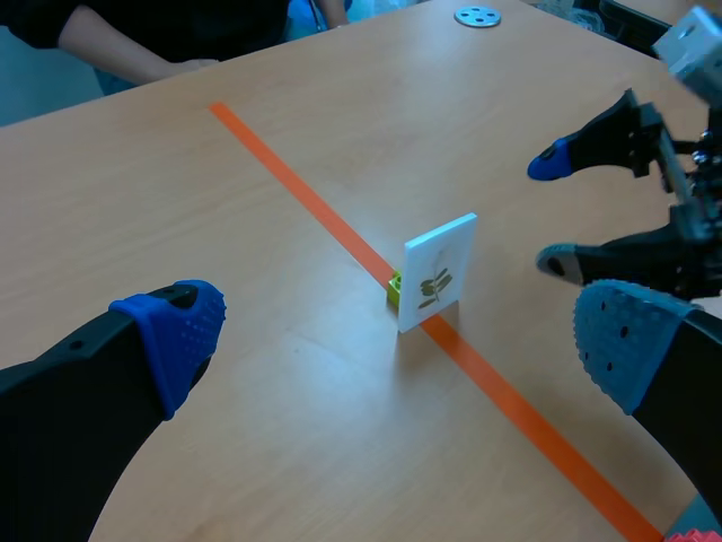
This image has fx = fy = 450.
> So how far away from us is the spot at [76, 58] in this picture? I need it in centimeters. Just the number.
77.9
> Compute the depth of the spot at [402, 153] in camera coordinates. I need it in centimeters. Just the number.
47.5
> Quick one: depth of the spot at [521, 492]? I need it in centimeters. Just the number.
27.7
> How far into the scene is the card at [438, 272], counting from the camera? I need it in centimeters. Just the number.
31.7
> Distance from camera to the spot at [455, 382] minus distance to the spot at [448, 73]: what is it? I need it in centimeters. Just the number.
-25.5
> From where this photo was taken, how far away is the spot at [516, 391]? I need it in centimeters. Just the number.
31.8
